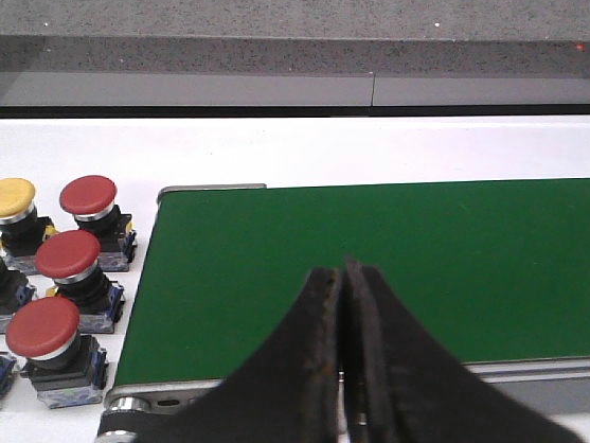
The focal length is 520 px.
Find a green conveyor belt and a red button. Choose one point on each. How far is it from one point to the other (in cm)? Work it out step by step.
Green conveyor belt: pixel (554, 268), depth ≈ 34.1 cm
Red button: pixel (90, 194), depth ≈ 37.2 cm
Offset across the image ≈ 32.1 cm
Depth offset = 37.2 − 34.1 = 3.1 cm
Distance = √(offset across the image² + depth offset²) = √(32.1² + 3.1²) = 32.2 cm
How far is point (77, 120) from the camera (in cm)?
55.8
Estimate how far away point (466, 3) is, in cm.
58.0
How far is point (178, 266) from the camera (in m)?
0.336
